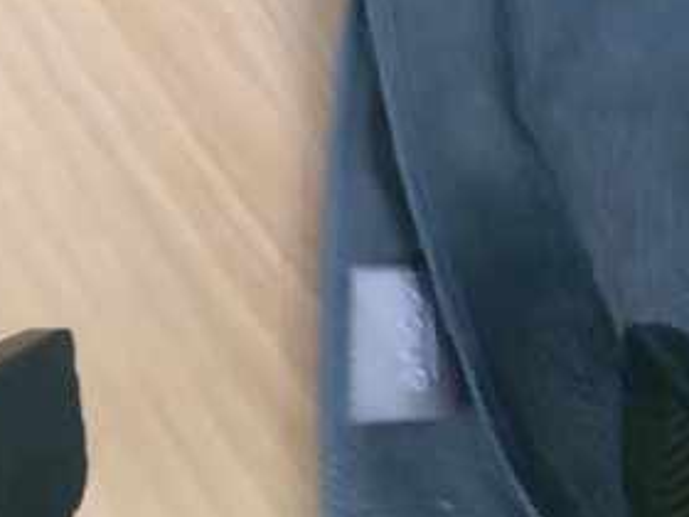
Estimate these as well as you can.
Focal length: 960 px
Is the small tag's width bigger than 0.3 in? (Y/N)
Y

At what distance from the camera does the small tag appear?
7.9 in

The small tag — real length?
1.2 in

